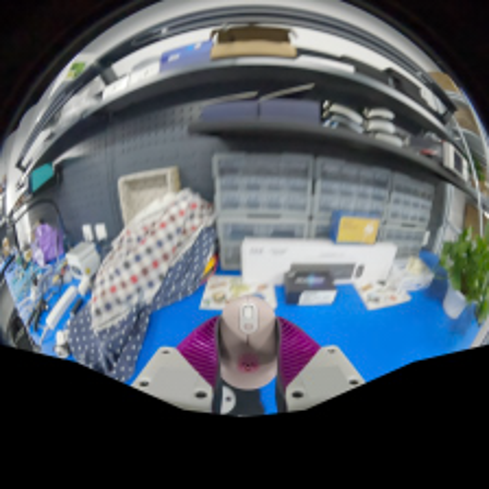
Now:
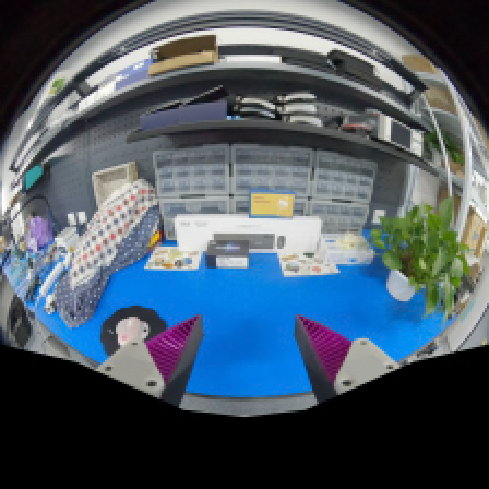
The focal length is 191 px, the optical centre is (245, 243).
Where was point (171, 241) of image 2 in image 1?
[229, 270]
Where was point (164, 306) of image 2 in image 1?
hidden
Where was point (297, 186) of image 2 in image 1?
[376, 210]
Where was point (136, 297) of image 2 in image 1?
hidden
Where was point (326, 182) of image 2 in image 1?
[398, 206]
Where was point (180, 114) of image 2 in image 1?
[262, 109]
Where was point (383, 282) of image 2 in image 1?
[440, 304]
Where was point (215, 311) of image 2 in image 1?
hidden
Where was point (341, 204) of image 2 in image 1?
[407, 228]
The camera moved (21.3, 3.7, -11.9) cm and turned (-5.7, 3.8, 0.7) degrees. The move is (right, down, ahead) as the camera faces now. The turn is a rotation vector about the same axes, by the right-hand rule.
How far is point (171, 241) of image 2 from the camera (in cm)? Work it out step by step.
In image 1: (229, 270)
Lens distortion: small
With the camera's turn undone = (229, 270) rotated by (5.7, -3.8, -0.7) degrees = (217, 251)
Shift in x = 217 − 171 = 46 px
Pixels from centre = 217 − 245 = -28 px
Depth = (focal length × move right − pixels from centre × move ahead) / shift = (191 × 21.3 − (-28) × (-11.9)) / 46 = (4068.3 − 333.2) / 46 = 3735.1 / 46 = 81.2 cm
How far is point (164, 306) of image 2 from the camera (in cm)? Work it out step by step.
In image 1: hidden, so can't triangulate
Depth ≈ 49.4 cm
